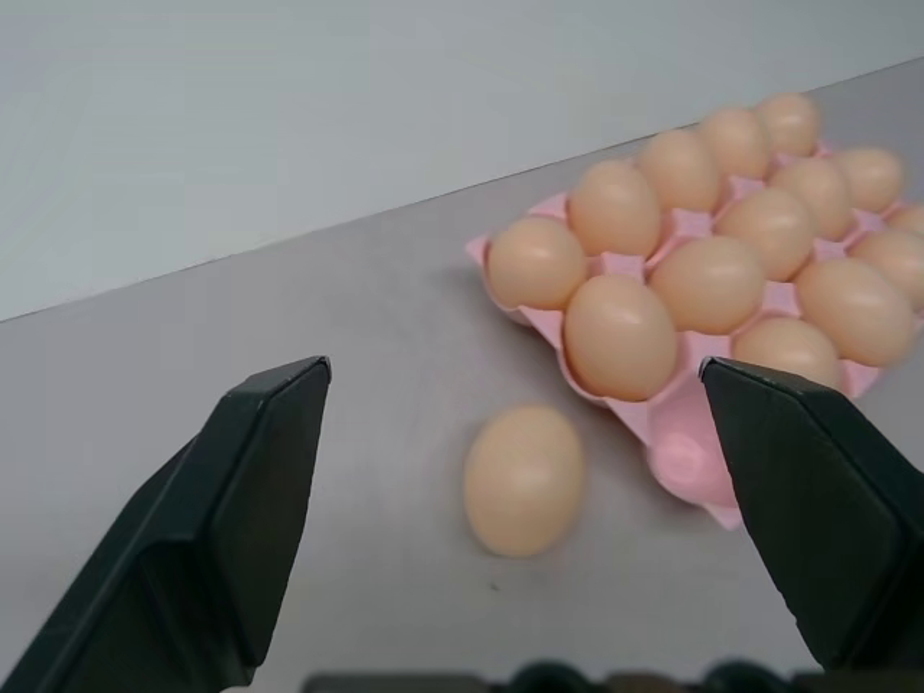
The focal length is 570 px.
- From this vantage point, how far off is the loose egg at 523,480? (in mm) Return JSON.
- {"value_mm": 164}
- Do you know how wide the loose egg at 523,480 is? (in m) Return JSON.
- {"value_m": 0.037}
